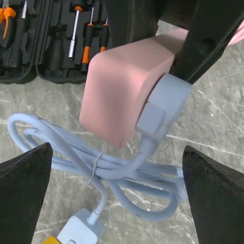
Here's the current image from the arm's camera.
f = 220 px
the plug seen at (162, 104) depth value:
10 cm
the socket seen at (124, 96) distance (gripper tips):
6 cm
the plug seen at (162, 104) L/R:
Right
